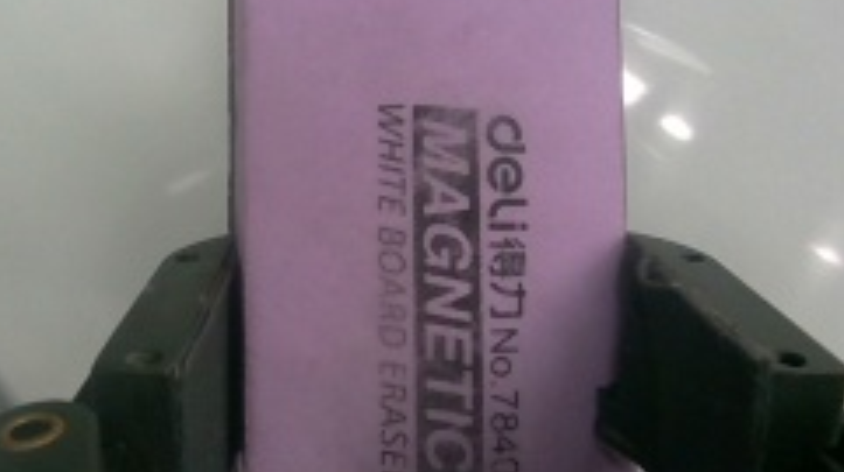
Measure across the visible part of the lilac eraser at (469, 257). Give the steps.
True size ≈ 4.6 cm
Edge pixels: (242, 261), (616, 256)
Apparent size = √((616 − 242)² + (261 − 256)²) = 374 px
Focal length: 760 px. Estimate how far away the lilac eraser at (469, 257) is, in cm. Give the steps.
Distance from the camera = focal length × true size / apparent size = 760 × 4.6 / 374 = 9.3 cm
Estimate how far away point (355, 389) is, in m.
0.09
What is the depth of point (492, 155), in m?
0.09
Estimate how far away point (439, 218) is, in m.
0.09
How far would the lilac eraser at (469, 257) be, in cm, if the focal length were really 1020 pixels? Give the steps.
Distance from the camera = focal length × true size / apparent size = 1020 × 4.6 / 374 = 12.5 cm
